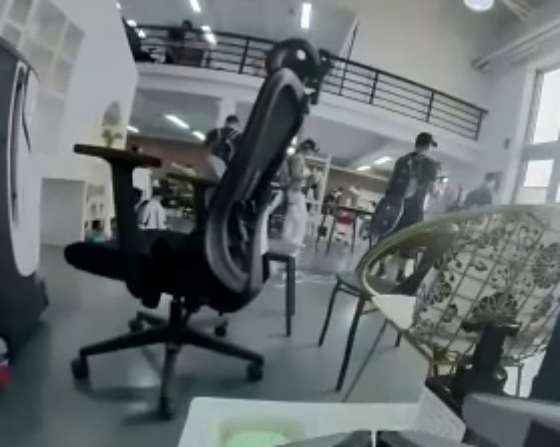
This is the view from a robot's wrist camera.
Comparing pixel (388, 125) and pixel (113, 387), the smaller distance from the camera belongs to pixel (113, 387).
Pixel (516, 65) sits 4.53 m from the camera.
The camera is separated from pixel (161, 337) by 1.03 m.
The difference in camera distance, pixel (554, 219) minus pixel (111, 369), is -0.70 m.
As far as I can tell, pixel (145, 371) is 1.02 m from the camera.
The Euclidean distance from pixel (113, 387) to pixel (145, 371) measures 0.14 m.
